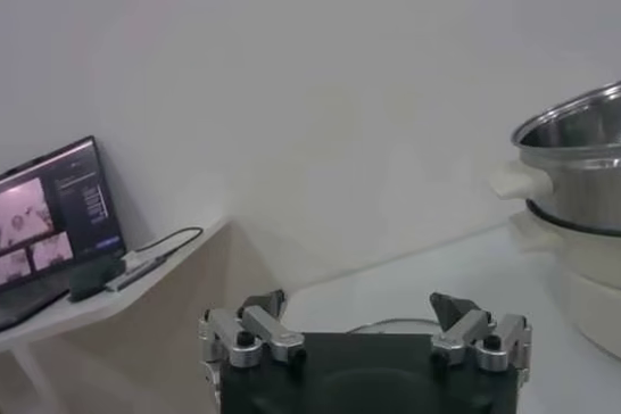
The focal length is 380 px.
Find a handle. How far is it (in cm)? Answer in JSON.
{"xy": [518, 182], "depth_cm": 34.4}
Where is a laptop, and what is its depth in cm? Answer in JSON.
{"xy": [50, 237], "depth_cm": 75.9}
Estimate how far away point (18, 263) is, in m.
0.773
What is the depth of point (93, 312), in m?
0.442
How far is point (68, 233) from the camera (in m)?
0.752
